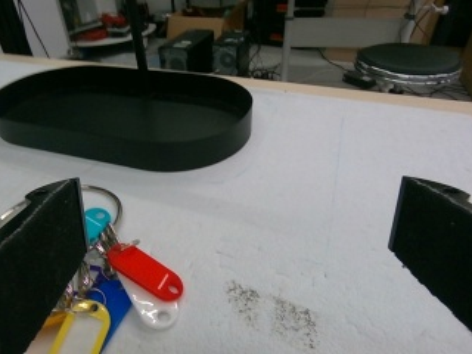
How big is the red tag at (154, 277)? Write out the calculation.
Actual span ≈ 4.8 cm
Edges: (110, 247), (180, 295)
Span in pixels = √((180 - 110)² + (295 - 247)²) = 85 px
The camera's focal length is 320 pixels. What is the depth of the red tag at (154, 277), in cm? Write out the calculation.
Distance from the camera = focal length · actual span / span in pixels = 320 · 4.8 / 85 = 18.1 cm
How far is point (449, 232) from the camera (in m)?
0.074
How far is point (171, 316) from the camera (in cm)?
16.9
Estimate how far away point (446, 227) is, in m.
0.075
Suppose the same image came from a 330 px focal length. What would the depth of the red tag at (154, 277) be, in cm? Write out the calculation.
Distance from the camera = focal length · actual span / span in pixels = 330 · 4.8 / 85 = 18.6 cm
